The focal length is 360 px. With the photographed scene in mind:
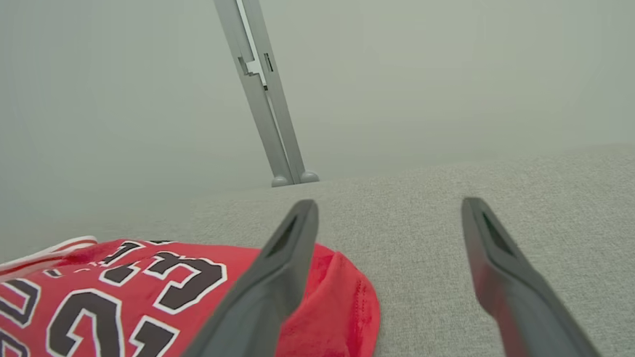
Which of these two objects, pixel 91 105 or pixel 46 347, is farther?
pixel 91 105

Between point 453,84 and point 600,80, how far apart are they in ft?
0.962

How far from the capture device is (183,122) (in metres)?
0.803

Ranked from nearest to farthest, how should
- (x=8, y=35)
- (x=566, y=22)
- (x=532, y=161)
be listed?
(x=532, y=161) → (x=566, y=22) → (x=8, y=35)

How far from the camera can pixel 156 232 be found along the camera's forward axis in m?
0.436

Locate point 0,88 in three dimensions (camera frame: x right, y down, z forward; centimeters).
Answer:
(-64.9, -18.5, 82.4)

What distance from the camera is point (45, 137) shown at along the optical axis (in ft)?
2.830

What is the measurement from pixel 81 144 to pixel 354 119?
0.597 meters

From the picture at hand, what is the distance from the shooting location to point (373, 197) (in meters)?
0.398

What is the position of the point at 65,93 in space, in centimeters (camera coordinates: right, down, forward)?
(-50.9, -17.4, 80.9)

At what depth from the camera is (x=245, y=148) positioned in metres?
0.808

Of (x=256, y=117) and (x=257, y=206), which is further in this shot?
(x=256, y=117)

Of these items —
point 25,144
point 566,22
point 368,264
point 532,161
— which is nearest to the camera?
point 368,264

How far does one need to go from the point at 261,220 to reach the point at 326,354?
0.224 meters

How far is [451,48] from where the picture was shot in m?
0.651

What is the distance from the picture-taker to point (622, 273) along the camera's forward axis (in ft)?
0.732

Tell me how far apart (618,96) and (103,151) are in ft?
3.587

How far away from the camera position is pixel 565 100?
2.156ft

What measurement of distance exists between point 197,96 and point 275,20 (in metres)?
0.225

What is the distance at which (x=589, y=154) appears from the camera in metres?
0.384

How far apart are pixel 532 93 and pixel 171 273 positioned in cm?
70.6

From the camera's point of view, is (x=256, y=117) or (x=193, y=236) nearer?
(x=193, y=236)

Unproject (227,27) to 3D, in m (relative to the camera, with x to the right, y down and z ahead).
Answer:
(-0.166, -0.280, 0.703)
